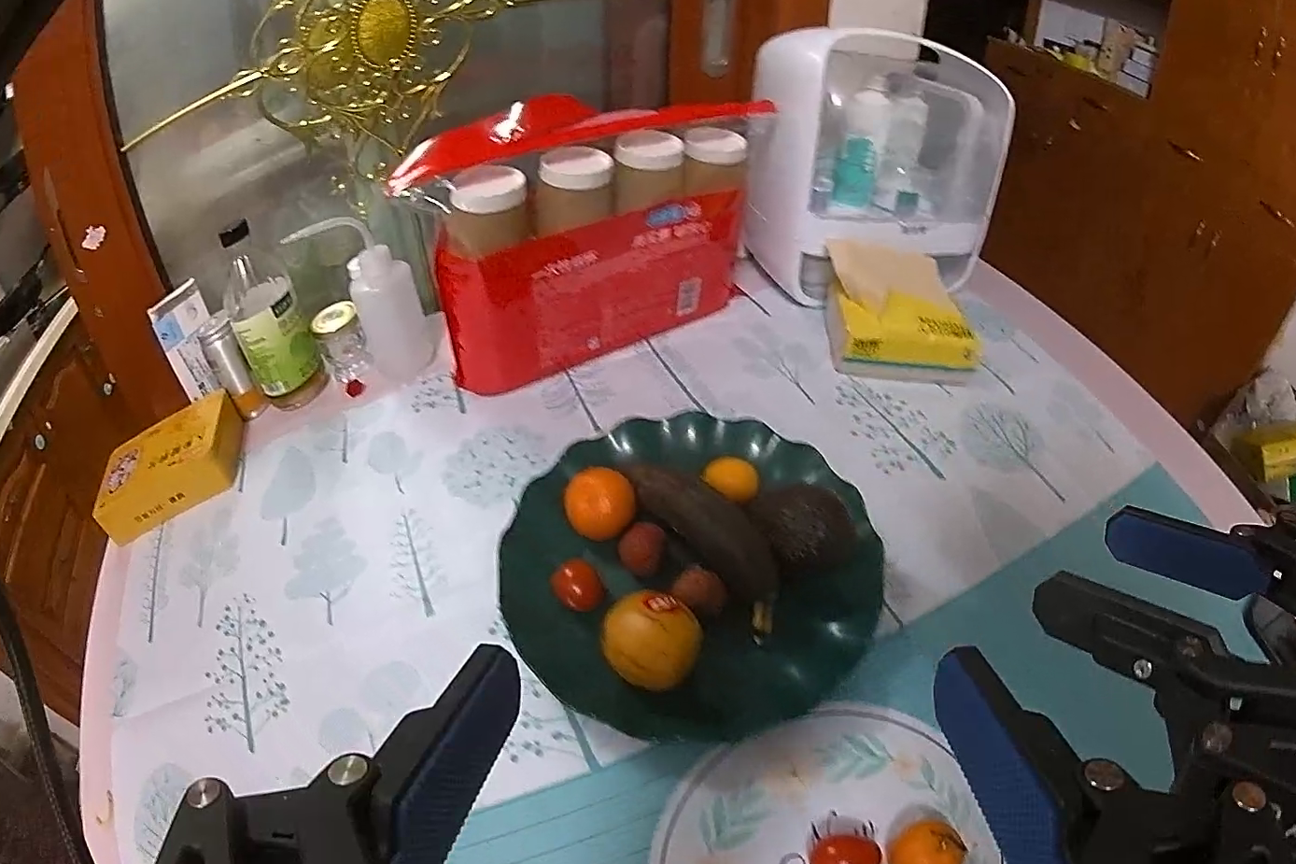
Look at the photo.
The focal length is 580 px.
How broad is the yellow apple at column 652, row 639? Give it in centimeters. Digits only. 5.3
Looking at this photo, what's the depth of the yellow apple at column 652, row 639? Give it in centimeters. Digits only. 28.3
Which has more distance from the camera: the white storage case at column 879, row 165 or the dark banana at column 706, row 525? white storage case
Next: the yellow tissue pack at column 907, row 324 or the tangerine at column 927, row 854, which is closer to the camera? tangerine
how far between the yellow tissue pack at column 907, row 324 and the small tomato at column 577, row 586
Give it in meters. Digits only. 0.357
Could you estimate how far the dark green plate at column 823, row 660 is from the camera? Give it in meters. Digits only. 0.319
